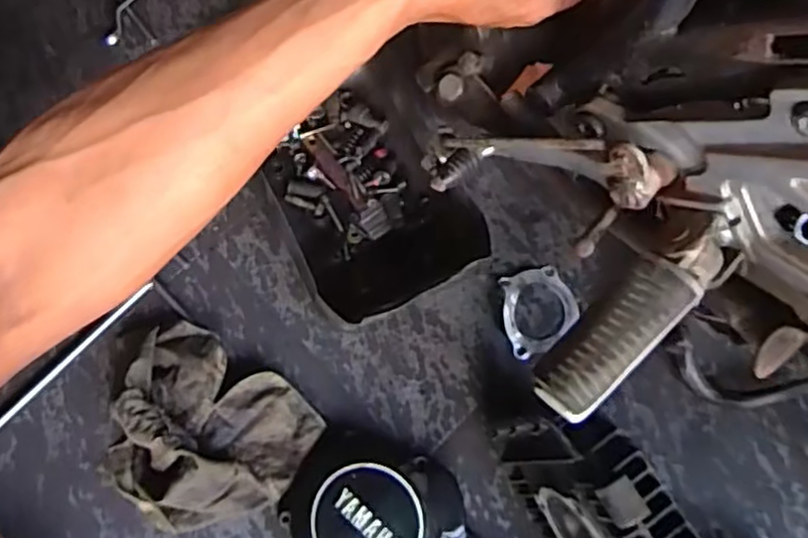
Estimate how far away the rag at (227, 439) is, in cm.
61.0
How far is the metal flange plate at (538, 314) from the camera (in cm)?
67.2
